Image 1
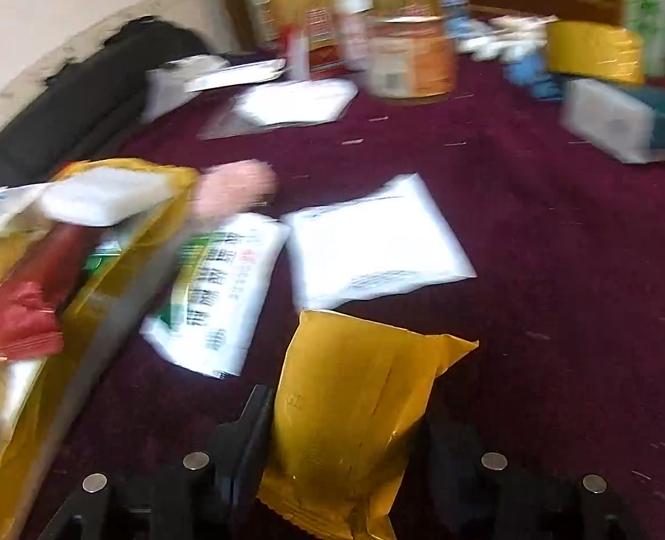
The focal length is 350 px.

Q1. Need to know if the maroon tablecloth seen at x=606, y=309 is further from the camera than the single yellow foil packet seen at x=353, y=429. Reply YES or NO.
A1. YES.

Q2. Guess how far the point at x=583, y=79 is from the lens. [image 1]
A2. Around 8.1 inches.

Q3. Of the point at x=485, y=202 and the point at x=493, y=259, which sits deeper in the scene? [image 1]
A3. The point at x=485, y=202.

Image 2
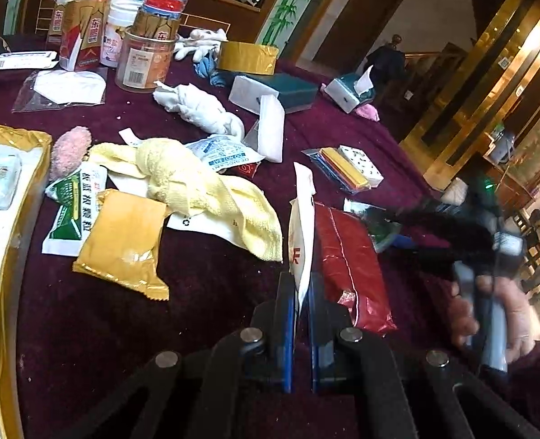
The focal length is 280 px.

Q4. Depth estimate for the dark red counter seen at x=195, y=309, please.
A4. Around 7.2 inches.

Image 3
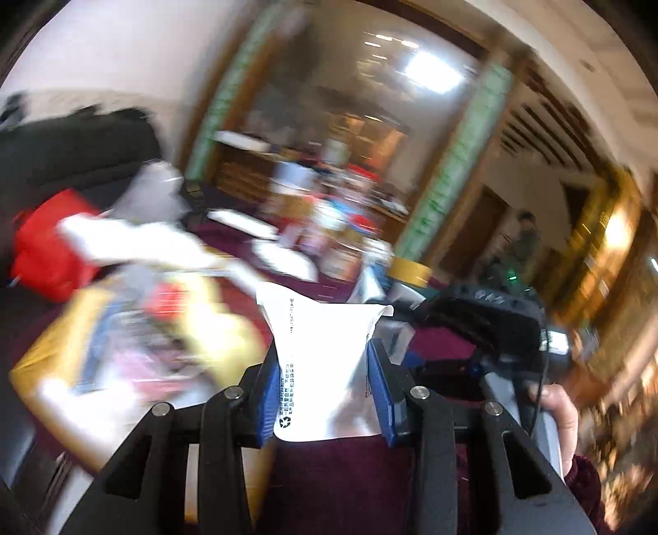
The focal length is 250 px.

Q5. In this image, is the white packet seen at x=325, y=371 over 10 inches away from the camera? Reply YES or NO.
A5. NO.

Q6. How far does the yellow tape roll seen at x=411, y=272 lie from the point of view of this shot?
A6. Around 22.4 inches.

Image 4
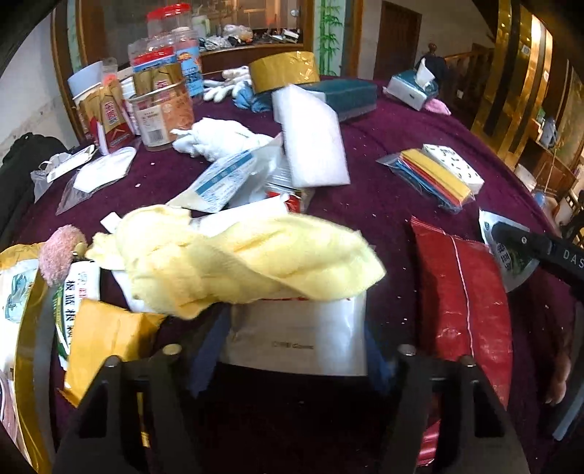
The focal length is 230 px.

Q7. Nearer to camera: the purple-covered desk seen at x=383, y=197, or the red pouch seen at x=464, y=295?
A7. The red pouch.

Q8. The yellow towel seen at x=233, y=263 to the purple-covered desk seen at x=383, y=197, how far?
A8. Around 6.1 inches.

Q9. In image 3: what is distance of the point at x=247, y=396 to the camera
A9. Around 3.0 inches.

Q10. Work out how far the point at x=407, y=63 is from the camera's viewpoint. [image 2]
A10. Around 108.5 inches.

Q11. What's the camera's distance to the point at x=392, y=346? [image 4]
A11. Around 2.9 inches.

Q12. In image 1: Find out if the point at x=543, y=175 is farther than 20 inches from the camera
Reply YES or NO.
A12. NO.

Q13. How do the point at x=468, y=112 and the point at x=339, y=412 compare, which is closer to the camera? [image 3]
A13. The point at x=339, y=412.

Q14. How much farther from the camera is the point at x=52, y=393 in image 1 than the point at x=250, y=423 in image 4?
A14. 1.6 inches.

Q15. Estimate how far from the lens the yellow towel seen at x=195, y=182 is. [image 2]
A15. Around 8.2 inches.

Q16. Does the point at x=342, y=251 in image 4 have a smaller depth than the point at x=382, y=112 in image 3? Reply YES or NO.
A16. YES.

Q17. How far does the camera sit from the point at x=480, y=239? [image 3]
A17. Around 170.1 inches.

